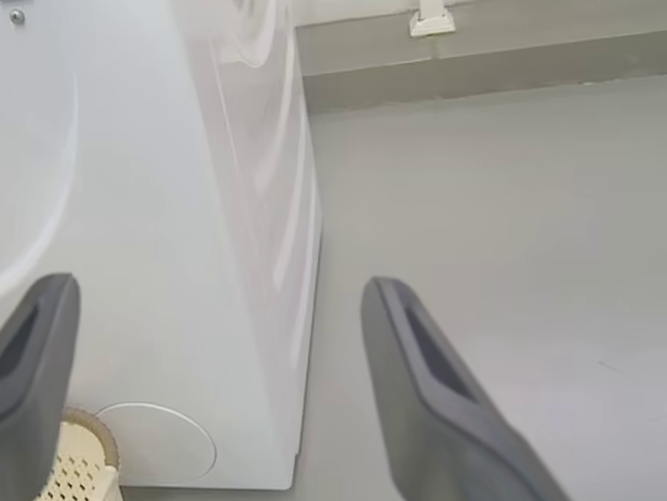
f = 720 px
Given the white washing machine located at (142, 139) and the spot at (294, 377), return the one farther from the camera.
=> the spot at (294, 377)
Distance of the spot at (165, 484) from the lens?
=> 0.620 meters
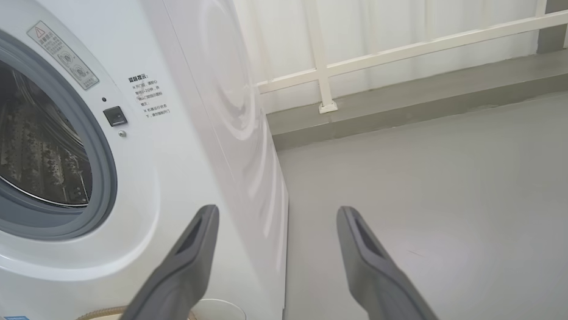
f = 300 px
Given the spot at (425, 15) and the spot at (185, 55), return the one farther from the camera.
=> the spot at (425, 15)
Distance of the white railing located at (427, 46) from the lens?
=> 1.214 meters
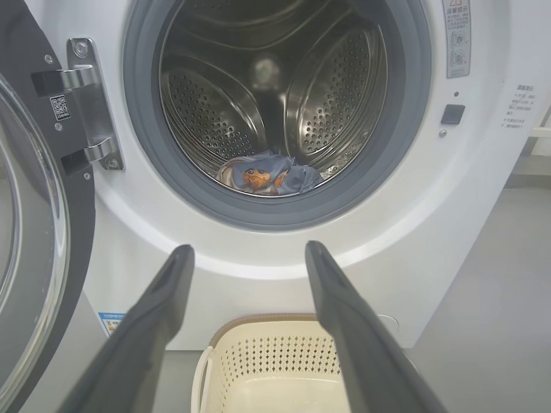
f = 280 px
Given the spot at (284, 325) and the spot at (140, 176), return the one farther from the camera.
=> the spot at (284, 325)
Distance of the spot at (308, 63) from the lens?
=> 0.624 meters
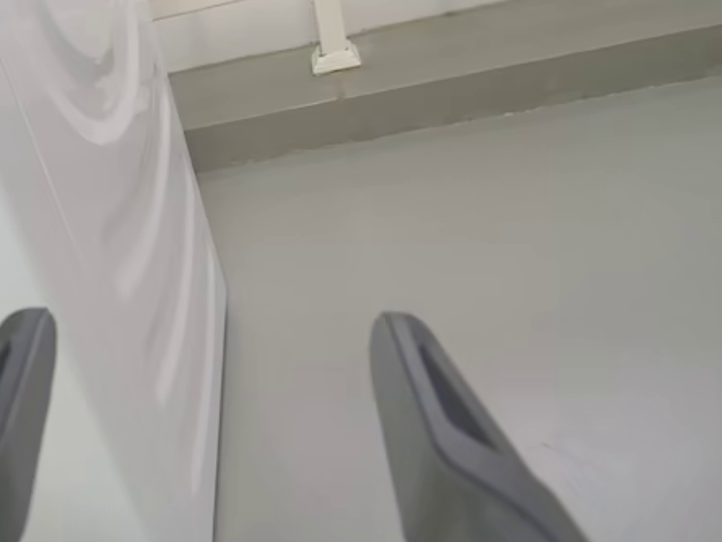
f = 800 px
Given the spot at (604, 140) and the spot at (103, 407), return the one farther from the camera.
=> the spot at (604, 140)
Distance of the spot at (433, 150) from the lens?
=> 1.166 meters
